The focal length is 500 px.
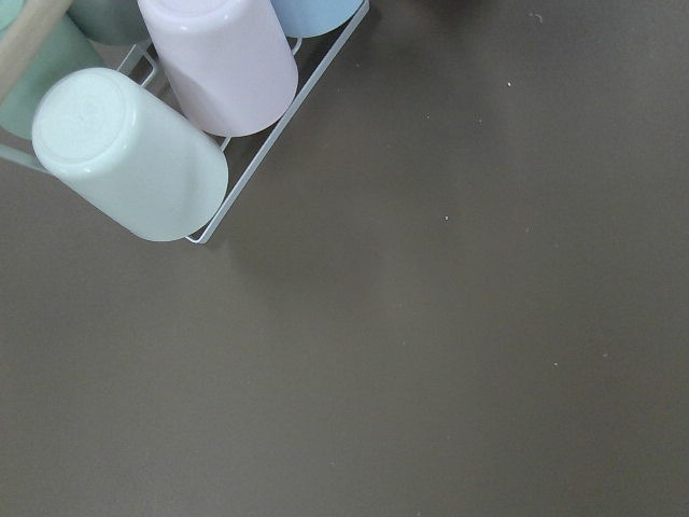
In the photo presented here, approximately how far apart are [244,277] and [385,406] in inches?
5.66

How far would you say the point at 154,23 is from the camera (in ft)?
0.75

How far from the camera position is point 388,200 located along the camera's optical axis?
0.38m

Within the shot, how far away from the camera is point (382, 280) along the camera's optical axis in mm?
375

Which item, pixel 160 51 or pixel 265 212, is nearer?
pixel 160 51

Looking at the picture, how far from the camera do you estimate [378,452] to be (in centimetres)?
37.2

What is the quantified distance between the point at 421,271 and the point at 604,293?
0.13 m

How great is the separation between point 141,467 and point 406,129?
32.7cm

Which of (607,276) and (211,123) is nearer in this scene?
(211,123)

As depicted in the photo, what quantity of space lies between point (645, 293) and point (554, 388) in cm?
9.5

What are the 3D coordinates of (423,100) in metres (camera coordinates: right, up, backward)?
(0.059, 0.121, -0.377)

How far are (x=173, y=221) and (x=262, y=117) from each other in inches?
3.07

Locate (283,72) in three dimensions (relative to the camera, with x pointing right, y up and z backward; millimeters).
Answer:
(-35, 107, -285)

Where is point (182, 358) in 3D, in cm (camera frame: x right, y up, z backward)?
(-12.4, -7.4, -38.3)

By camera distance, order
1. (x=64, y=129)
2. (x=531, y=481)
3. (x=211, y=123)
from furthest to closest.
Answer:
(x=531, y=481) > (x=211, y=123) > (x=64, y=129)

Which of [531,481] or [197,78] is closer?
[197,78]

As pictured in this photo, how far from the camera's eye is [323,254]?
378 millimetres

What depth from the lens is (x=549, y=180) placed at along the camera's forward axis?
36.9cm

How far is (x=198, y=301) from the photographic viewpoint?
1.259 ft

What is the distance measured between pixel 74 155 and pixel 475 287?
27.1 centimetres

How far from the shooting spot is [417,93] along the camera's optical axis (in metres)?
0.38

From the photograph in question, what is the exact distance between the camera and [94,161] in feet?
0.74

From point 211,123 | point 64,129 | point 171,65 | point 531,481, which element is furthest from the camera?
point 531,481
